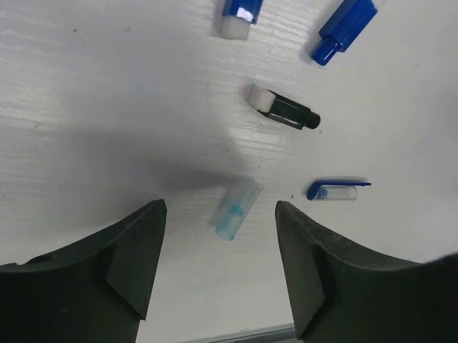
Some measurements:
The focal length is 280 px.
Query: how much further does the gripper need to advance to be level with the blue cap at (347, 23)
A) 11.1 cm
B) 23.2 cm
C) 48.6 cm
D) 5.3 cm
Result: D
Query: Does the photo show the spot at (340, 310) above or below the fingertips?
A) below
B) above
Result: A
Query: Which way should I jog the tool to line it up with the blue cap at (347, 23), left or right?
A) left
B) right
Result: B
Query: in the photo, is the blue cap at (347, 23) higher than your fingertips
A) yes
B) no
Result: A
